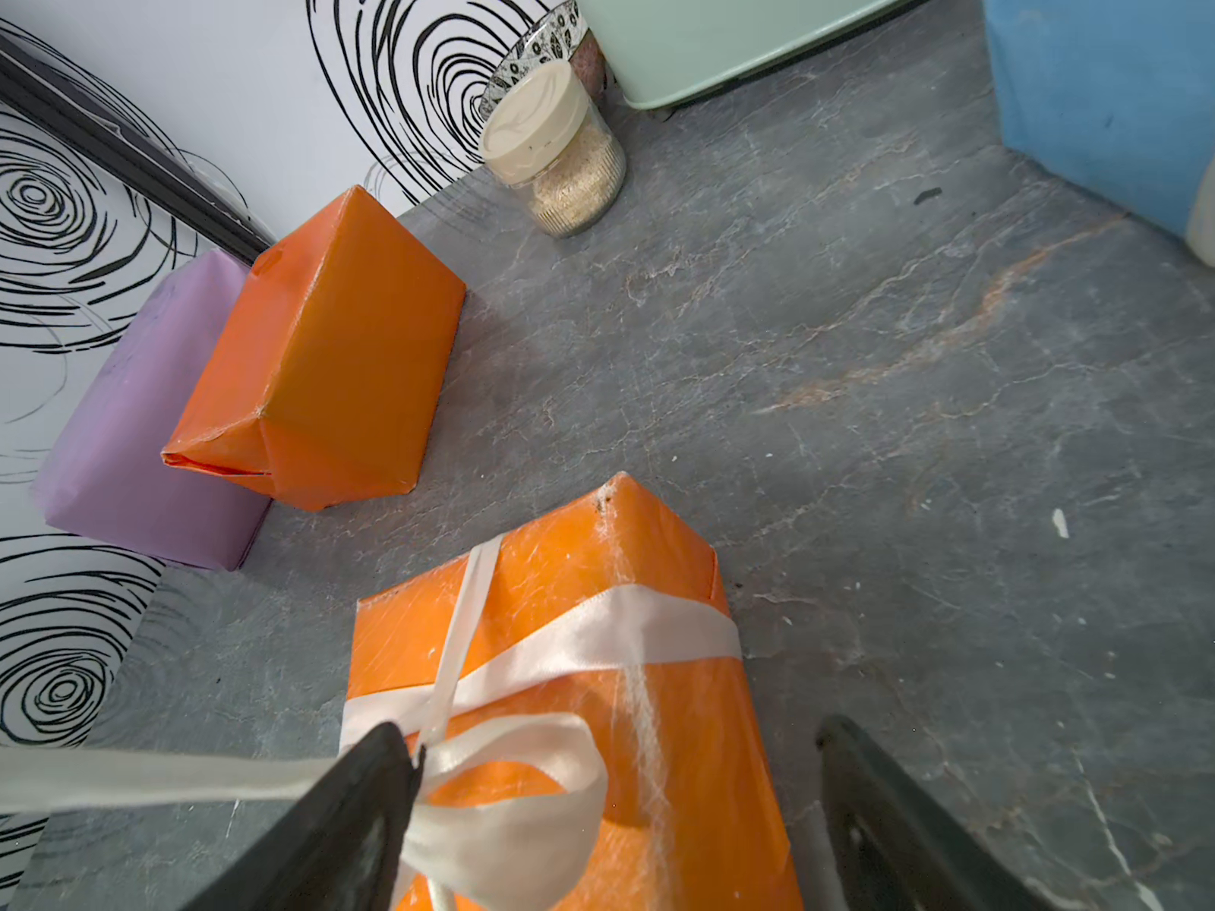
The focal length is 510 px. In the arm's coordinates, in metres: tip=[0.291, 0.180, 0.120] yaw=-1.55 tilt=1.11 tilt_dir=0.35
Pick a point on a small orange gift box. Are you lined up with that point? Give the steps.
Small orange gift box: pixel (310, 409)
Where the gripper would land if it went straight down: (747, 759)
Gap right in the image ≈ -0.230 m
Gap up in the image ≈ 0.173 m
Image right, in the arm's axes = (cos(yaw), sin(yaw)) = (cos(-1.55), sin(-1.55)) = (0.021, -1.000)
Image up, in the arm's axes = (-sin(yaw), cos(yaw)) = (1.000, 0.021)
Move = gap right × image right + gap up × image up = -0.230 × (0.021, -1.000) + 0.173 × (1.000, 0.021) = (0.168, 0.234) m
New position = tip + move = (0.291, 0.180) + (0.168, 0.234) = (0.459, 0.414) m
Length of the move = √(0.168² + 0.234²) = 0.288 m
Lined up (within 0.02 m)? 0.288 ≥ 0.02, so no
